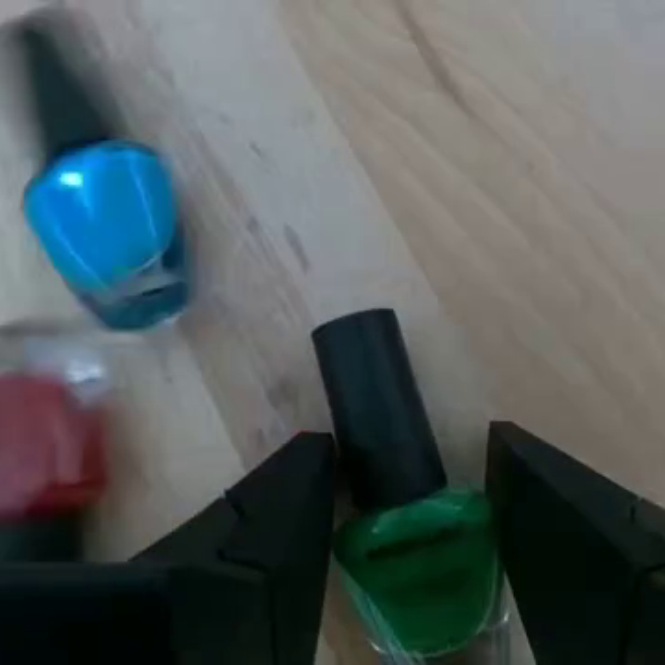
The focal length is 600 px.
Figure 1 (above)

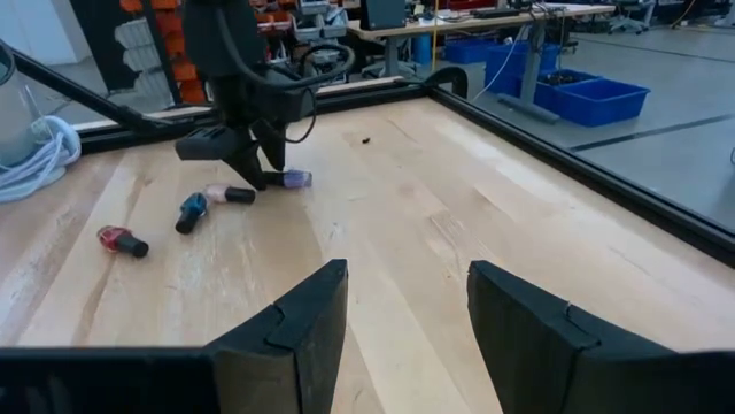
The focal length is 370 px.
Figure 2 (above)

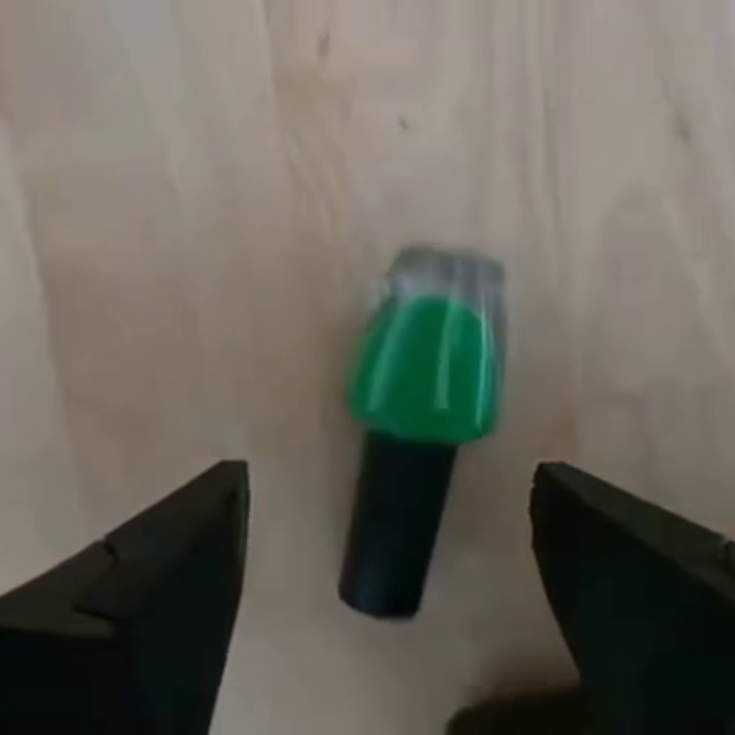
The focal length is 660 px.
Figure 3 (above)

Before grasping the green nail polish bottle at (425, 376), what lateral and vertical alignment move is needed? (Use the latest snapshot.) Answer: 0.2 inches to the right and 0.7 inches up.
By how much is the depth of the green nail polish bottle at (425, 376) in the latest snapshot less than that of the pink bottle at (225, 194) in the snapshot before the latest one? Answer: 12.5 inches.
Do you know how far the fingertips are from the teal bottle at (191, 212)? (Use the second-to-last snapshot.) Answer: About 13.5 inches.
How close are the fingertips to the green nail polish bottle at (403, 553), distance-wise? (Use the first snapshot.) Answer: About 0.9 inches.
